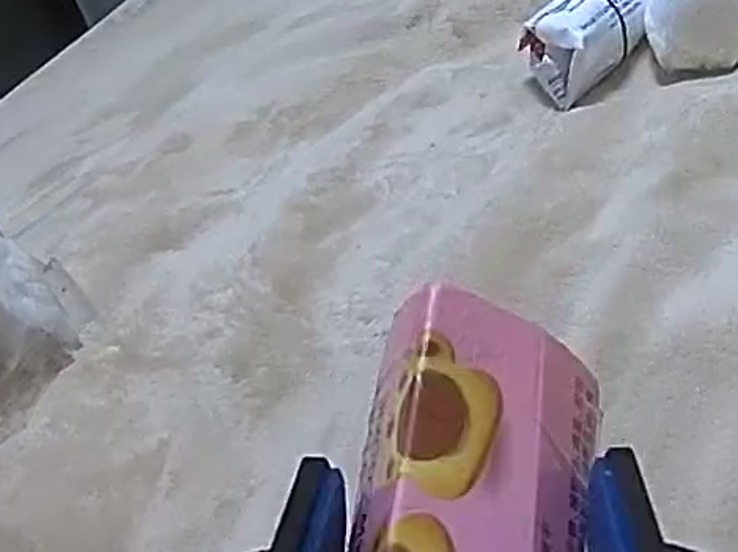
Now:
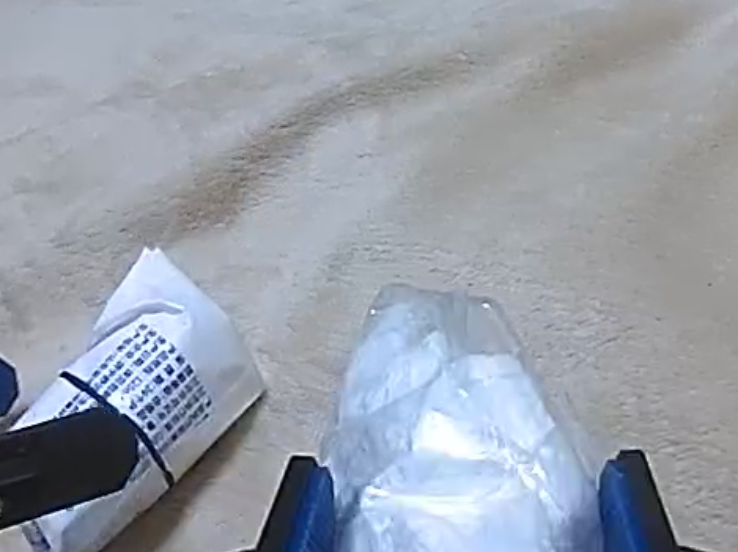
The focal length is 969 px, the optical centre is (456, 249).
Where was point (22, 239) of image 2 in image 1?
[455, 6]
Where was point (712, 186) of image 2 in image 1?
out of view
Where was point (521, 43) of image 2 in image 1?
out of view
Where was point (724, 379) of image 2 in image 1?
out of view
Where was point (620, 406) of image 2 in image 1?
out of view
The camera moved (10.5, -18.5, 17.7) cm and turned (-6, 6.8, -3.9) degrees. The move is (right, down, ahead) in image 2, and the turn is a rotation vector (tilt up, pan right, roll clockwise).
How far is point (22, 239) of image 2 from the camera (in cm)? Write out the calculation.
Match in image 1: (455, 6)
Lens distortion: too large to triangulate
Depth ≈ 32.4 cm
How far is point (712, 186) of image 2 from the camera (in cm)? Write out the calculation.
Match in image 1: out of view, so can't triangulate
Depth ≈ 26.4 cm
